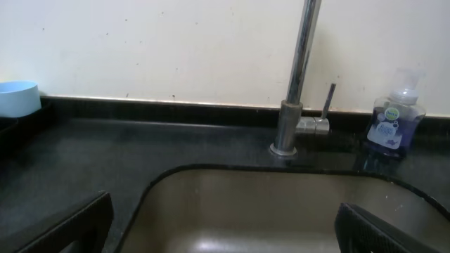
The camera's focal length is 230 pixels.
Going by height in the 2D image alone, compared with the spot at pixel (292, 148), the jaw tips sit lower.
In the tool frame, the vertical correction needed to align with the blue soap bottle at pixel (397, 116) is 10 cm down.
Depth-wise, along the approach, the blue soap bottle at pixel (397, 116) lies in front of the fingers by 31 cm.
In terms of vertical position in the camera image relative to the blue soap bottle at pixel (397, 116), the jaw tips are further down.
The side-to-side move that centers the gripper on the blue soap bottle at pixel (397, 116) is 31 cm right.
